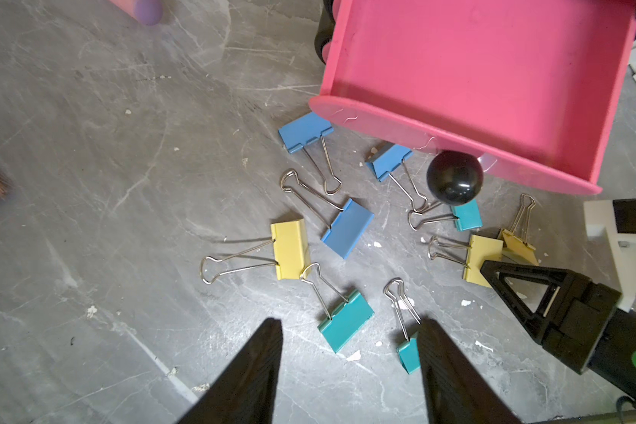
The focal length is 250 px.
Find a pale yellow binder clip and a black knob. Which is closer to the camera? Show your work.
Pale yellow binder clip: at (289, 240), depth: about 24.0 cm
Black knob: at (454, 169), depth: about 13.6 cm
Depths: 13.6 < 24.0
Closer to the camera: black knob
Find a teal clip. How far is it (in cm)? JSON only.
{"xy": [342, 323], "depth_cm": 24.5}
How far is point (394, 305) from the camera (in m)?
0.275
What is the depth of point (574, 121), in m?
0.163
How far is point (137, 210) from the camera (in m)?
0.227
